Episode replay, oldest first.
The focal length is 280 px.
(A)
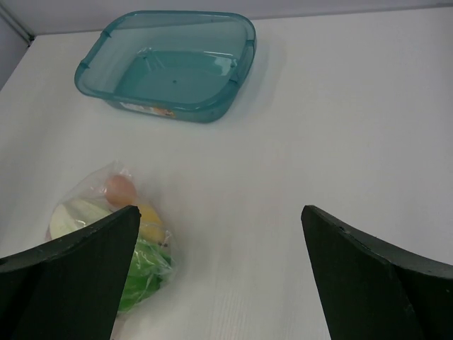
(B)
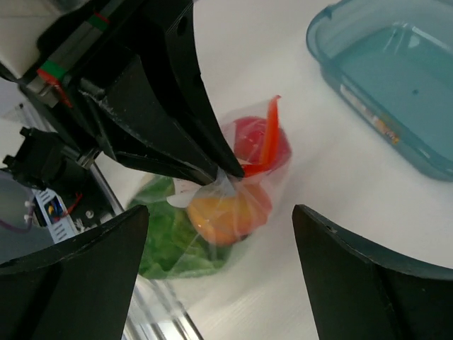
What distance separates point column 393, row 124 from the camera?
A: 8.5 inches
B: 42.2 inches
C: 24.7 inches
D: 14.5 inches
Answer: D
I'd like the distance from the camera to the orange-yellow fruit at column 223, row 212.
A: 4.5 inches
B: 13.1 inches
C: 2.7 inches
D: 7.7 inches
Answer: D
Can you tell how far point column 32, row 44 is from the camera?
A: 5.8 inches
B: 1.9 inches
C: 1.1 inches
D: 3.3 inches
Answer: D
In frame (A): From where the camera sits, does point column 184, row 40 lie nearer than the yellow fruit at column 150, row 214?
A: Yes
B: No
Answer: B
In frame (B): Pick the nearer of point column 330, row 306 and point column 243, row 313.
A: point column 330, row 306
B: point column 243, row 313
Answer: A
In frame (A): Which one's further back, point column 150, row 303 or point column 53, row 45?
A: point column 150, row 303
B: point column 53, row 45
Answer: B
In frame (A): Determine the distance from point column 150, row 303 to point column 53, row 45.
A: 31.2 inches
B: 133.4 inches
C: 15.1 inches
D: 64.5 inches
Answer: A
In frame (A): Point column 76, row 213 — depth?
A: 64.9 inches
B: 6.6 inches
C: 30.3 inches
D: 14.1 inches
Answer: D
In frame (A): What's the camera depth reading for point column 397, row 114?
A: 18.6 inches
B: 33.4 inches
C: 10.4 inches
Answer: A
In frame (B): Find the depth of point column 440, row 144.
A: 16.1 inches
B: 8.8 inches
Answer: A
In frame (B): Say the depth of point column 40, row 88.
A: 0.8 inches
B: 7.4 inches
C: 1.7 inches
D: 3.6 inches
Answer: D
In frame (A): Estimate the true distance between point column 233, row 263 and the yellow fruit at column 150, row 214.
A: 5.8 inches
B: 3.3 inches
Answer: A
